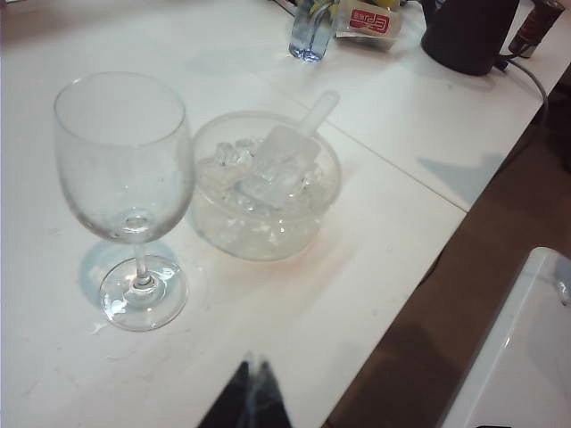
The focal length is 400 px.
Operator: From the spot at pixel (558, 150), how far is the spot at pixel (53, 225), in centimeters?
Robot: 227.1 centimeters
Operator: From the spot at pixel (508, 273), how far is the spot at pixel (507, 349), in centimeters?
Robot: 115.5 centimeters
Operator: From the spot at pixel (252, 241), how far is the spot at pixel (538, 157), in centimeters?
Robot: 198.0 centimeters
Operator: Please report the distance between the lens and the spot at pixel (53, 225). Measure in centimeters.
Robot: About 38.6 centimeters.
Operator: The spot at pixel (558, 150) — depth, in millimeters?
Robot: Its depth is about 2020 millimeters.
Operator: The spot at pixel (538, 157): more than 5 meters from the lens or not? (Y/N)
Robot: N
